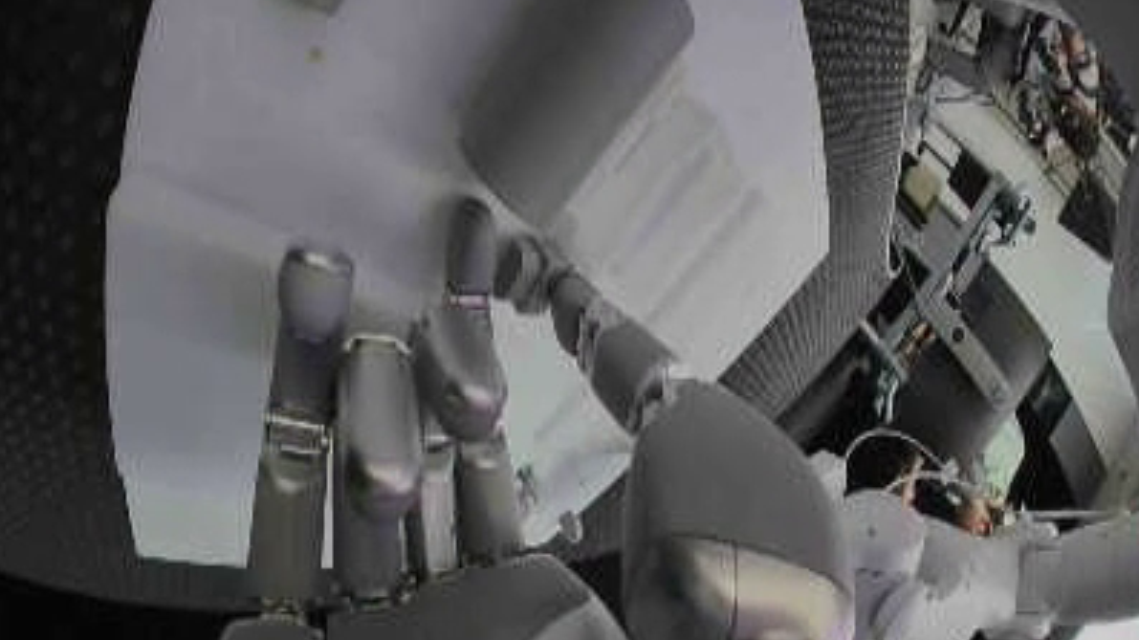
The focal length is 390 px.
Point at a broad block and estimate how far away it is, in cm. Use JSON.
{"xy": [578, 67], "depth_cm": 7.5}
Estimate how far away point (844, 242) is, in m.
0.283
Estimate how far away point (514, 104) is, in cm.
8.1
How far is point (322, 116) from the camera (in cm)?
8.6
